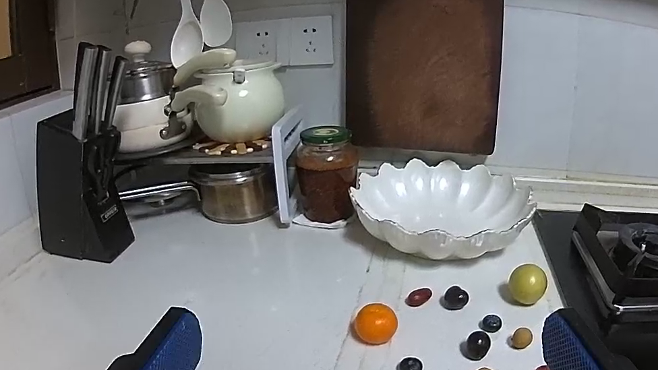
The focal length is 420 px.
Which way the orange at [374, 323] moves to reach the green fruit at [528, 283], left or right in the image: right.
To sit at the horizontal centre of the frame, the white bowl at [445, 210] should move left.
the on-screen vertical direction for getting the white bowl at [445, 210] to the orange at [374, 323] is down
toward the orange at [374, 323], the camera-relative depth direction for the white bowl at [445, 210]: closer
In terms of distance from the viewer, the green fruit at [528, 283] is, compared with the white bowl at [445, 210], closer.
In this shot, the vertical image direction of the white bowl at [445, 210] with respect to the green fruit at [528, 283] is up.
